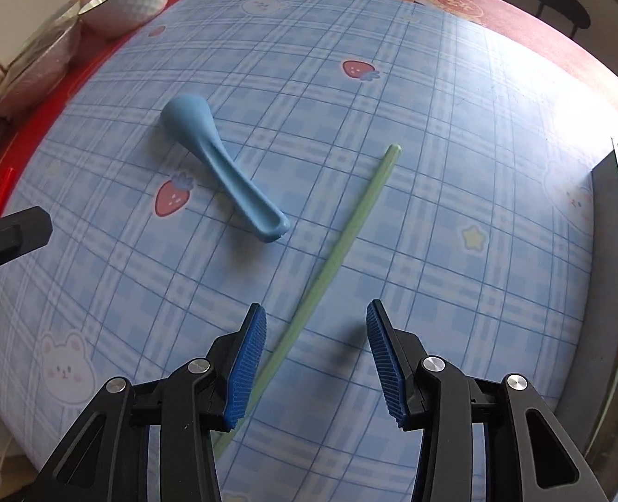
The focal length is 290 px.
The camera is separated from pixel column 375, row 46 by 19 cm.
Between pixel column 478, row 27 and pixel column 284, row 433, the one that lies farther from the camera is pixel column 478, row 27.
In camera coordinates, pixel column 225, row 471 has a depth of 11 cm.
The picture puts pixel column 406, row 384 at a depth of 7 cm.
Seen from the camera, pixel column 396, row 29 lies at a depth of 20 cm.
